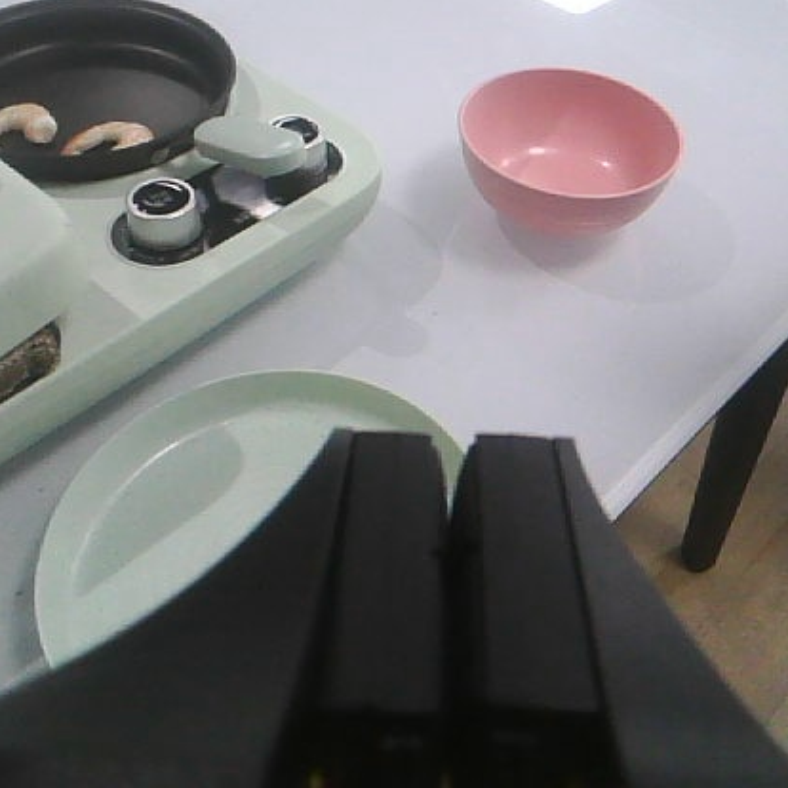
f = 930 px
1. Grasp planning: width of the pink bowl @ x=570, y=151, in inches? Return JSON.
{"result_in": 5.2}
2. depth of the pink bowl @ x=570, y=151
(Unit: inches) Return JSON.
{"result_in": 24.2}
